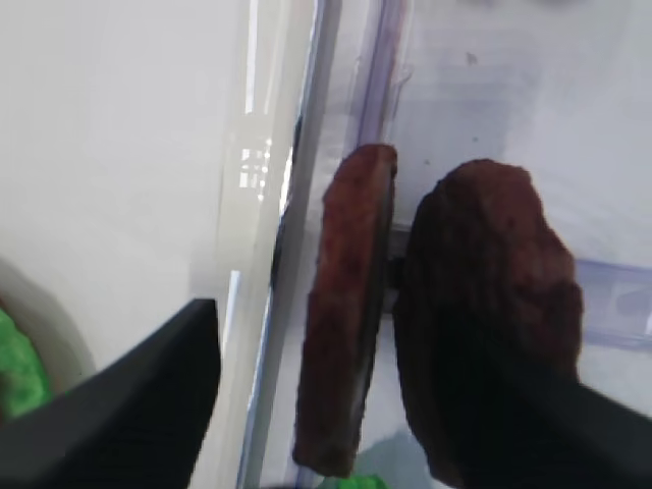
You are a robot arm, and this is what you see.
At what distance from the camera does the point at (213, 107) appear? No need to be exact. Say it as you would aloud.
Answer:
Eighteen centimetres
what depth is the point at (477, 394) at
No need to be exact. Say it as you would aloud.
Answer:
Nine centimetres
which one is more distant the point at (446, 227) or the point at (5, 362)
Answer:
The point at (5, 362)
